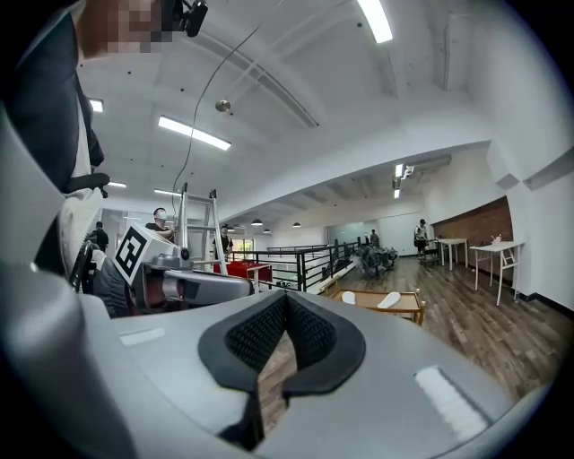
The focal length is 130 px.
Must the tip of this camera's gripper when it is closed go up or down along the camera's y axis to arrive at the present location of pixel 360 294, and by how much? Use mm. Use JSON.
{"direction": "down", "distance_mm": 537}

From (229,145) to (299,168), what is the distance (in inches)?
54.72

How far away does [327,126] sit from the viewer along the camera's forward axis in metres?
2.21

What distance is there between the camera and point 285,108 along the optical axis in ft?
6.51

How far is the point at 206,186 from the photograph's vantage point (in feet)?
16.60

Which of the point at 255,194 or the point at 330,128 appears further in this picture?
the point at 255,194

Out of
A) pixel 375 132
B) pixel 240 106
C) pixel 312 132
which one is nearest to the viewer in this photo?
pixel 375 132

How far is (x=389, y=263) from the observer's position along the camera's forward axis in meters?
3.74

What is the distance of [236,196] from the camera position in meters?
4.18

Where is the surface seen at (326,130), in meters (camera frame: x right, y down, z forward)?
(0.752, -1.775, 2.229)

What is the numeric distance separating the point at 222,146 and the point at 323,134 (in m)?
1.87

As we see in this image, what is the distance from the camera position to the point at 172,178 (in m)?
4.06

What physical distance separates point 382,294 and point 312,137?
2.79 m

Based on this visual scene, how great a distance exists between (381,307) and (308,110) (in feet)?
9.85

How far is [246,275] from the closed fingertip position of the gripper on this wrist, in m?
2.16

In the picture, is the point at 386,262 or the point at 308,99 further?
the point at 386,262

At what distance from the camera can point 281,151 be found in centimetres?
297.1

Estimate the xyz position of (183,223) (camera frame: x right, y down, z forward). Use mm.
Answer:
(-1004, 4, 1115)

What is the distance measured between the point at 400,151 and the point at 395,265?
14.604 ft

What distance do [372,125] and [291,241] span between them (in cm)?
527.5

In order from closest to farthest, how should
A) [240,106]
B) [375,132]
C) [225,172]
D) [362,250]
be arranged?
[375,132], [240,106], [225,172], [362,250]

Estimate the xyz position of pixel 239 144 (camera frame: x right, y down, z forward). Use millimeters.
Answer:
(-1222, -2021, 3084)

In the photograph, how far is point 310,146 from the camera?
8.051 ft

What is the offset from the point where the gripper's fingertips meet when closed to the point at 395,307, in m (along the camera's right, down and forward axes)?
(0.700, 0.488, 0.543)

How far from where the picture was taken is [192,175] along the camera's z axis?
13.568ft

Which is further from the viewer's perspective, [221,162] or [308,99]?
[221,162]

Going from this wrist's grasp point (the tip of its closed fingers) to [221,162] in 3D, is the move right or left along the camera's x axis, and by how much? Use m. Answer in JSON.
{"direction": "left", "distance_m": 2.041}
